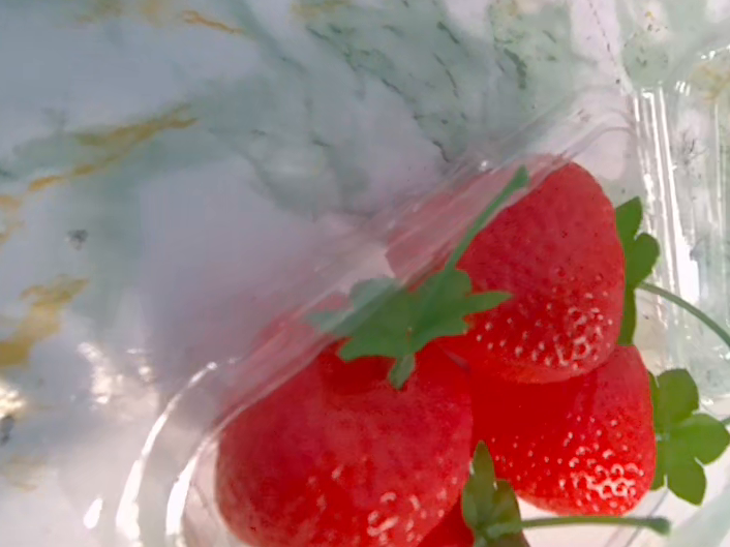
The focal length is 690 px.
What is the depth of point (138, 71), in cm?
10.3
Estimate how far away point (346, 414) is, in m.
0.111
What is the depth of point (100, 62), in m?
0.100
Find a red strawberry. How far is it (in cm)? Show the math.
Position in the image: (543, 255)
Opposite edges: (463, 253), (624, 292)
Size in pixels = √((624 - 463)² + (292 - 253)²) = 166 px
True size ≈ 3.2 cm
Distance from the camera = focal length · true size / size in pixels = 690 · 3.2 / 166 = 13.3 cm
